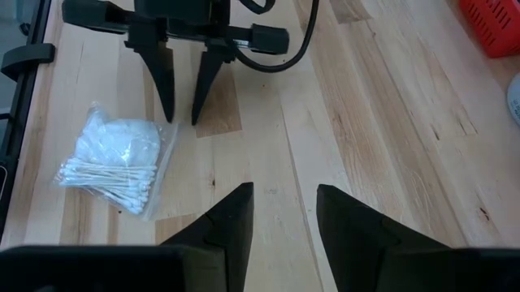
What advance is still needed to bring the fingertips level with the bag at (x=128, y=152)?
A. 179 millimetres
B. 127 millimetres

B

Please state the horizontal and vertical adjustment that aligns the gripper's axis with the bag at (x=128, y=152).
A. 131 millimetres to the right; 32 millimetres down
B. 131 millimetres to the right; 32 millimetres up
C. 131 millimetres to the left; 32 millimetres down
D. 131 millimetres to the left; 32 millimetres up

C

